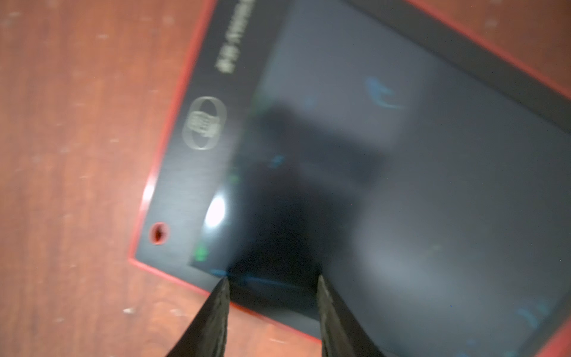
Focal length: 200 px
| front-most of point (486, 307), point (163, 70) | point (163, 70) |
| point (309, 221) distance to camera | 9.2 centimetres |
| closer: point (87, 331) or point (487, 58) | point (487, 58) |
